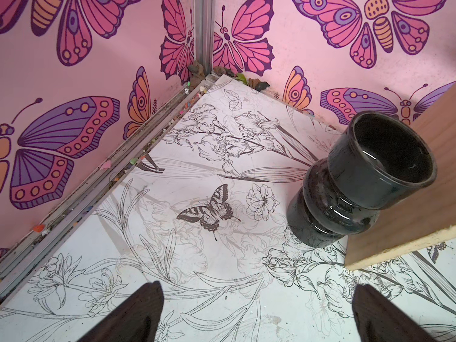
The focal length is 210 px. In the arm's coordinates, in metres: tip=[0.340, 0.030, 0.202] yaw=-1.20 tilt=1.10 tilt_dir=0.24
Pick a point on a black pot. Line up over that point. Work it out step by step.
Black pot: at (370, 177)
Going straight down, the gripper lands at: (218, 319)
Gap right in the picture ~ 0.108 m
Gap up in the picture ~ 0.094 m
Picture right, in the arm's axes = (cos(yaw), sin(yaw)) = (cos(-1.20), sin(-1.20)) = (0.362, -0.932)
Picture up, in the arm's axes = (-sin(yaw), cos(yaw)) = (0.932, 0.362)
Move = gap right * picture right + gap up * picture up = 0.108 * (0.362, -0.932) + 0.094 * (0.932, 0.362) = (0.127, -0.067) m
Target = tip + move = (0.340, 0.030) + (0.127, -0.067) = (0.467, -0.037) m
Distance to move = sqrt(0.127**2 + (-0.067)**2) = 0.144 m
Lined up to begin with (within 0.02 m)? 0.144 >= 0.02, so no
